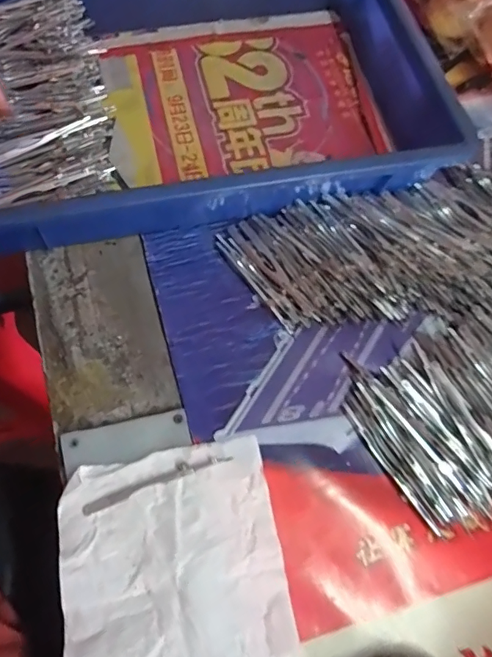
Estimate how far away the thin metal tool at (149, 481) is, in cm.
33.8
